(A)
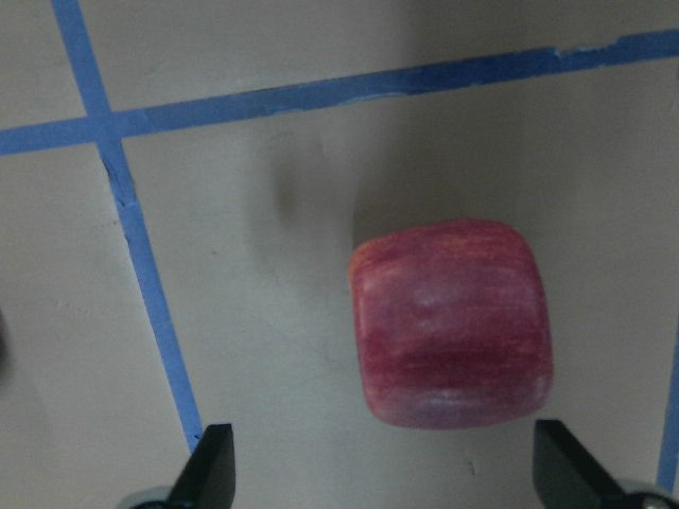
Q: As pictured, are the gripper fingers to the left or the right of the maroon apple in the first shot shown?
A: left
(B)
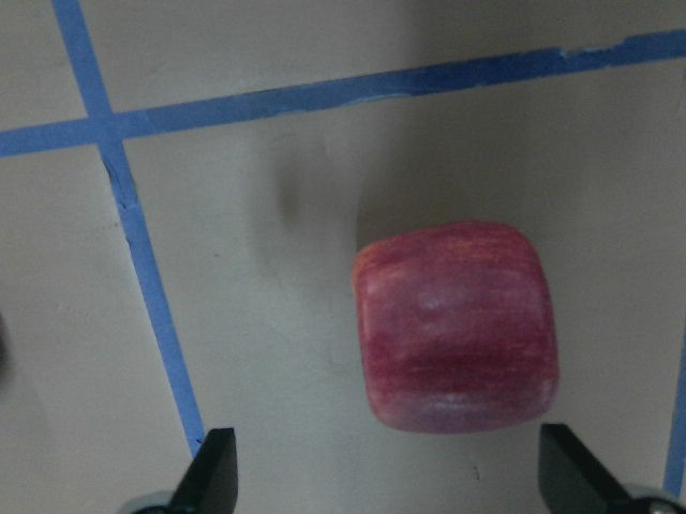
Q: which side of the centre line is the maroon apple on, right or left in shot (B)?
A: right
